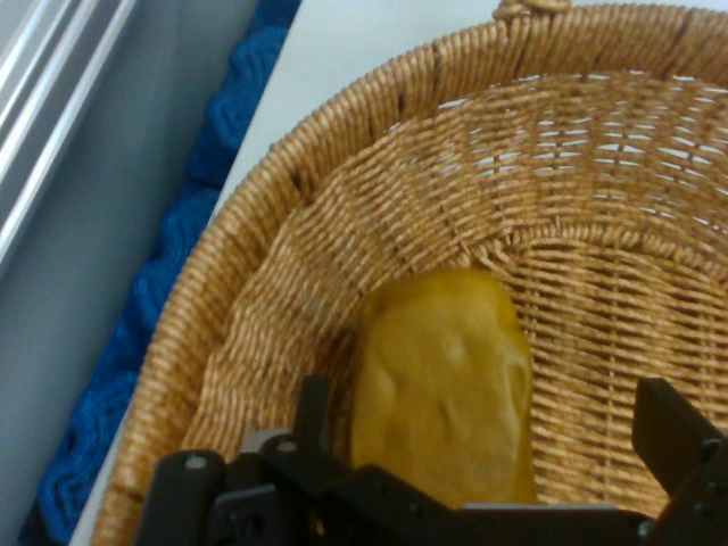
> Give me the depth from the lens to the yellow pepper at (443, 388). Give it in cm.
19.6 cm.
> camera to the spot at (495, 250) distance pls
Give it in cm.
26.2 cm.
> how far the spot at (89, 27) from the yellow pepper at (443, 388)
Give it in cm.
Somewhere around 37.7 cm.
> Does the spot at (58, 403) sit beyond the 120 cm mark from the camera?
No
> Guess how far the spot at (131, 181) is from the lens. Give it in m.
Estimated at 0.630 m.
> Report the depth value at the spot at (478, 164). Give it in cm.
Approximately 25.1 cm.
